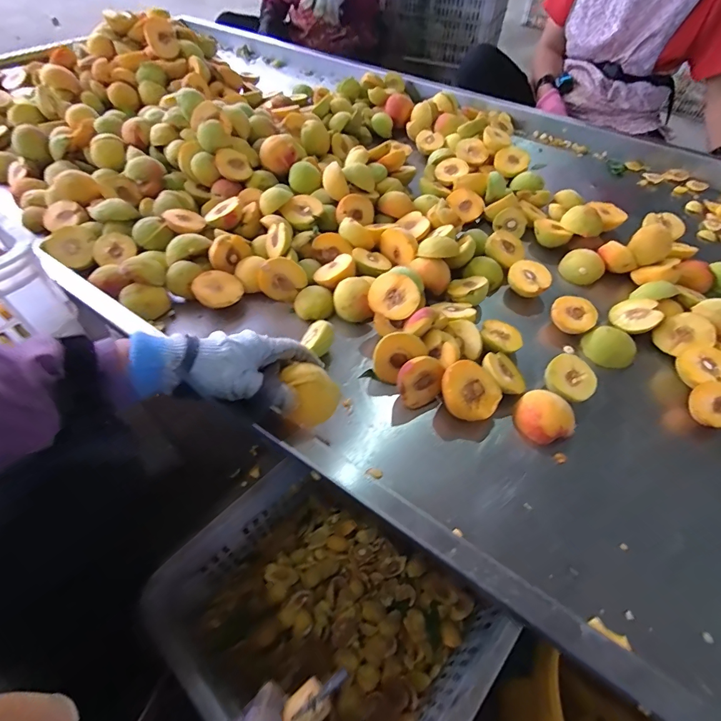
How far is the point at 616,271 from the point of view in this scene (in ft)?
2.18

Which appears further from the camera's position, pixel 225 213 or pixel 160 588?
pixel 225 213

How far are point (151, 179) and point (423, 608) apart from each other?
871mm

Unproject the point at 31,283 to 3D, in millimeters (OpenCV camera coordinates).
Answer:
(-373, -87, 447)

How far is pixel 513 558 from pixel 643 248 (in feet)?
1.78

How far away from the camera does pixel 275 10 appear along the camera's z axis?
1.49m

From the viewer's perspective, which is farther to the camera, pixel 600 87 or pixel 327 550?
pixel 600 87

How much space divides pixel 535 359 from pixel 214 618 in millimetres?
610

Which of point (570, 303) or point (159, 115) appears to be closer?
point (570, 303)

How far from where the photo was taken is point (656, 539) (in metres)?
0.42

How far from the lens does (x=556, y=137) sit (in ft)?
3.23

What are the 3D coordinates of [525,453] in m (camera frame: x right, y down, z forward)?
(0.194, 0.110, 0.465)

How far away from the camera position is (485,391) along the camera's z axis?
482 mm

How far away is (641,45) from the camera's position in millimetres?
1013

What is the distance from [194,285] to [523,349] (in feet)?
1.64

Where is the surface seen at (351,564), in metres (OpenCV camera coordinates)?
(-0.015, 0.336, 0.651)

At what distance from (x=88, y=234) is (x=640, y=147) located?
117.1 cm

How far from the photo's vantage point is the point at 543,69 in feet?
3.98

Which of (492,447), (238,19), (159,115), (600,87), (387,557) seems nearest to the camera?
(492,447)

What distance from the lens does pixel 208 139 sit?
723mm

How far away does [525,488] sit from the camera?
43.7cm

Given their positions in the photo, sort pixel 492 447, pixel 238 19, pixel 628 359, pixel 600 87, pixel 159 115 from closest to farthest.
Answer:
pixel 492 447 < pixel 628 359 < pixel 159 115 < pixel 600 87 < pixel 238 19

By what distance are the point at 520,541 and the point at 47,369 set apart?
443mm
